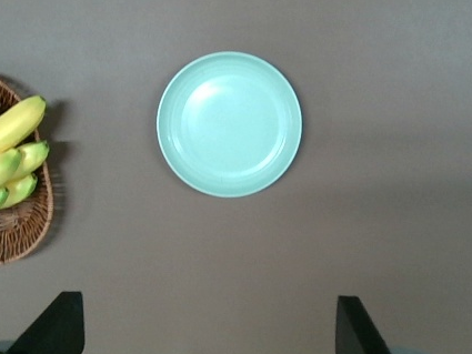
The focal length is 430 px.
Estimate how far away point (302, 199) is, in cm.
62.8
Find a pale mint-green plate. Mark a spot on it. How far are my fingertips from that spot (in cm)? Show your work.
Where the fingertips would meet: at (210, 320), depth ≈ 16.4 cm
Pale mint-green plate: at (230, 109), depth ≈ 60.6 cm
Forward = object depth − fingertip depth = 60.6 − 16.4 = 44.2 cm
Right of the fingertips ≈ 0.0 cm
Down from the fingertips ≈ -13.1 cm
Straight-line distance = √(forward² + right² + down²) = √(44.2² + 0.0² + (-13.1)²) = 46.1 cm
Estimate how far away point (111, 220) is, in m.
0.64
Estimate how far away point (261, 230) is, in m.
0.64
